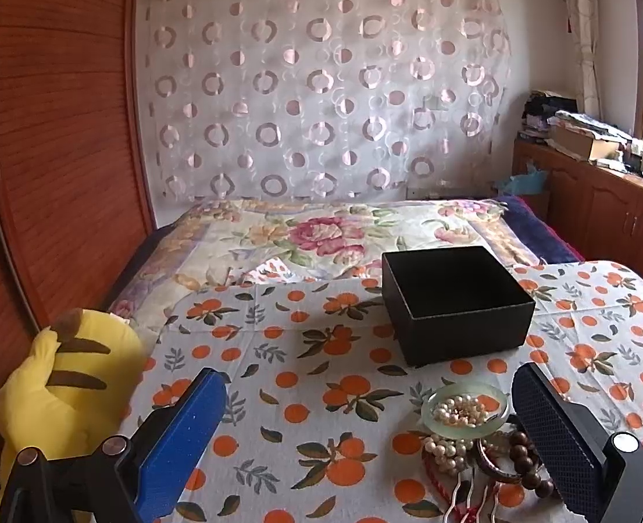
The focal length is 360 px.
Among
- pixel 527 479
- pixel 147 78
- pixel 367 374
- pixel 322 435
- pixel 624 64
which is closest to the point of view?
pixel 527 479

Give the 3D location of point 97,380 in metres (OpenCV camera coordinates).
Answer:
(-0.340, 0.171, 0.436)

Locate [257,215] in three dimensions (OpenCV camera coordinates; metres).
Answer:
(-0.260, -0.184, 1.419)

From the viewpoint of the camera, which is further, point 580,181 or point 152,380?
point 580,181

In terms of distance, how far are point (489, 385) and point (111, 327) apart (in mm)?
553

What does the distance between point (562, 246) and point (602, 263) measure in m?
0.738

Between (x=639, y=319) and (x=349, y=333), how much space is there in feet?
1.226

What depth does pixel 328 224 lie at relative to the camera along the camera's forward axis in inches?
52.53

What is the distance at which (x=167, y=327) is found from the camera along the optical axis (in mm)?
391

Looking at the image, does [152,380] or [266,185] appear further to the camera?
[266,185]

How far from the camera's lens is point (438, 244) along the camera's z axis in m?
1.158

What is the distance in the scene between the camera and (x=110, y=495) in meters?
0.050

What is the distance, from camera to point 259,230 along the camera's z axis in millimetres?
1311

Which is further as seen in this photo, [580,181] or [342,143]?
[342,143]

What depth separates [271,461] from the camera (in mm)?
238

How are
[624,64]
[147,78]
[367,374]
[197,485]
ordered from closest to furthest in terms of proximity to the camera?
[197,485] → [367,374] → [624,64] → [147,78]

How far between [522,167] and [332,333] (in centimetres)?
217.5

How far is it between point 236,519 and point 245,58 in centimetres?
217.0

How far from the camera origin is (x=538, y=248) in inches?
42.74

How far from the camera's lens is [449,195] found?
219.0 centimetres

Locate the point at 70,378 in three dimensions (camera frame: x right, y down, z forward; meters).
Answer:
(-0.375, 0.164, 0.410)

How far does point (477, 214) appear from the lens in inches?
53.99

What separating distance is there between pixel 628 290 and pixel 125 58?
59.16 inches
